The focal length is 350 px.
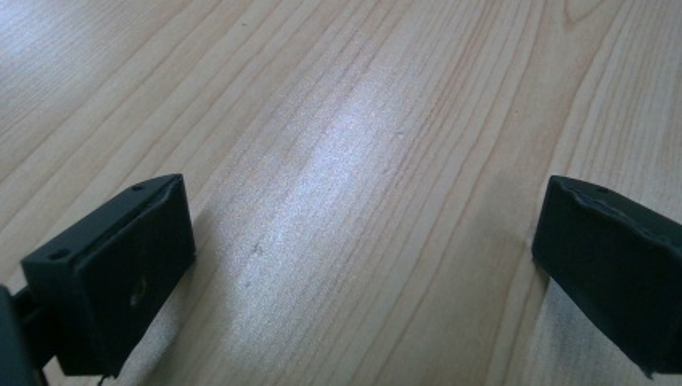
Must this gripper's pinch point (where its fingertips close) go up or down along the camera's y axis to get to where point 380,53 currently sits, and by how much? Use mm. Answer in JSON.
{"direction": "up", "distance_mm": 52}

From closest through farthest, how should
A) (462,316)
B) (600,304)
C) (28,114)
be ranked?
(600,304) < (462,316) < (28,114)

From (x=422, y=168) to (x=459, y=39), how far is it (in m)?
0.056

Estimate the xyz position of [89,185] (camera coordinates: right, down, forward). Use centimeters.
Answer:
(-7.5, -0.2, 10.4)

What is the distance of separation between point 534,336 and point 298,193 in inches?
2.90

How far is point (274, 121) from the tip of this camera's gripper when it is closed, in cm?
4.0

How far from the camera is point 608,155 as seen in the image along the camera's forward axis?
10.9cm

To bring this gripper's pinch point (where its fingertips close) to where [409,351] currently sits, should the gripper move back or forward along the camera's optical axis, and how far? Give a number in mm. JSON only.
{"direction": "back", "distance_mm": 24}

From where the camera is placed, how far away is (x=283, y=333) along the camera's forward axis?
89mm

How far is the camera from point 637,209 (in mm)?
68

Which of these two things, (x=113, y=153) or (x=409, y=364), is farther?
(x=113, y=153)

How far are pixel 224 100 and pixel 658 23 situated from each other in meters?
0.162

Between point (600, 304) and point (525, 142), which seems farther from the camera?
point (525, 142)

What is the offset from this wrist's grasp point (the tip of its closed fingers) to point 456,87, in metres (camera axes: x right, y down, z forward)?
(0.029, -0.038, 0.007)

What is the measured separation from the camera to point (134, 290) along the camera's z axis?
0.064m

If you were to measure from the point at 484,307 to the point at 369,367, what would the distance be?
0.034m

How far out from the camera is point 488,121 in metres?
0.113

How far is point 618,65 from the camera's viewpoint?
12.3 centimetres

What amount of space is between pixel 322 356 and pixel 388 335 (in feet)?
0.057

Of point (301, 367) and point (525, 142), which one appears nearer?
point (301, 367)

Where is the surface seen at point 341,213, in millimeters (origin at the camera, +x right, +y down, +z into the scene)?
(0, 6, 101)

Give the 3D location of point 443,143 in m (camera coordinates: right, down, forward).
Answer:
(0.032, -0.016, 0.110)

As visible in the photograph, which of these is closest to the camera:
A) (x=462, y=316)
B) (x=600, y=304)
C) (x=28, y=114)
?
(x=600, y=304)

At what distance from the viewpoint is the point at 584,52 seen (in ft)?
0.411

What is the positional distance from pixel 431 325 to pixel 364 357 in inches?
0.75

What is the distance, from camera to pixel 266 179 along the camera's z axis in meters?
0.105

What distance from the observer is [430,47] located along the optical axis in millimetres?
125
